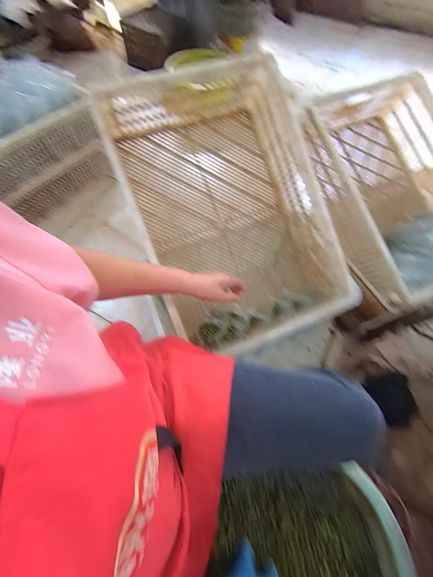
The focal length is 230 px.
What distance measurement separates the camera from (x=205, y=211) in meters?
0.685

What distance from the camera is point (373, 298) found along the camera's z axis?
2.236ft

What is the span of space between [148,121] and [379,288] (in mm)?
797

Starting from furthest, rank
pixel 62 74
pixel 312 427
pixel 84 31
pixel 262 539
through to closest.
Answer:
1. pixel 84 31
2. pixel 62 74
3. pixel 262 539
4. pixel 312 427

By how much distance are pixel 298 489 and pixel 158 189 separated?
77.1 centimetres

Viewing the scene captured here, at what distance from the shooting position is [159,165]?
667mm

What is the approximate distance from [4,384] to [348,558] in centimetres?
57.1

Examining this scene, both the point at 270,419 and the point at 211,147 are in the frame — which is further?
the point at 211,147

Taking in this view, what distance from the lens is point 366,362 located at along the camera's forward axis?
70.0cm

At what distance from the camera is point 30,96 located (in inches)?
33.44

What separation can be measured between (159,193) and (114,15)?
6.093ft

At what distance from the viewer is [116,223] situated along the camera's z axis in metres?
1.068

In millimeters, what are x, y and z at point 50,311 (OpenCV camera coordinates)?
(-120, 17, 168)

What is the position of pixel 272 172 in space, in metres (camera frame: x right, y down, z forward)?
(0.170, -0.352, 0.708)

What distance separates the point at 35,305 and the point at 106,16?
254.1 cm

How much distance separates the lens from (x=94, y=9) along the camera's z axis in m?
1.641

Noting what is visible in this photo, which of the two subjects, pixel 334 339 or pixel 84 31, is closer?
pixel 334 339

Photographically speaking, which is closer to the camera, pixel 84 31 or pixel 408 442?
pixel 408 442

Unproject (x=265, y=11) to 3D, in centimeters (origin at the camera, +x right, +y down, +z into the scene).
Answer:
(33.9, -191.8, 161.6)

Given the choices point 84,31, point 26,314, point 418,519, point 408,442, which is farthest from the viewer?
point 84,31

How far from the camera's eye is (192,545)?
0.341 metres

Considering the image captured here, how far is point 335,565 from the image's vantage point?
14.97 inches

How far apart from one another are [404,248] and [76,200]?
1.342 metres
